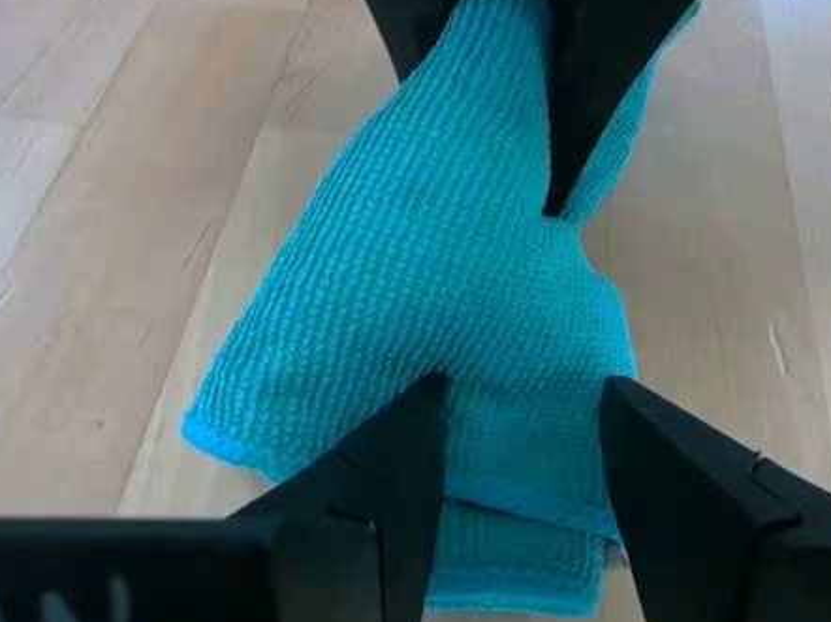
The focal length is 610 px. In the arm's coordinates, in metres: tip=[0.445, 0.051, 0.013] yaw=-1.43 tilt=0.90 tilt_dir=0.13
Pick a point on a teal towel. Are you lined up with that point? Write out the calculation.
Teal towel: pixel (427, 279)
Where the gripper would land if lowered vertically: (527, 406)
Gap right in the picture ≈ -0.018 m
Gap up in the picture ≈ 0.018 m
Picture right, in the arm's axes = (cos(yaw), sin(yaw)) = (cos(-1.43), sin(-1.43)) = (0.140, -0.990)
Picture up, in the arm's axes = (-sin(yaw), cos(yaw)) = (0.990, 0.140)
Move = gap right × picture right + gap up × picture up = -0.018 × (0.140, -0.990) + 0.018 × (0.990, 0.140) = (0.015, 0.020) m
New position = tip + move = (0.445, 0.051) + (0.015, 0.020) = (0.460, 0.071) m
Distance to move = √(0.015² + 0.020²) = 0.025 m
Lined up (within 0.02 m)? 0.025 ≥ 0.02, so no
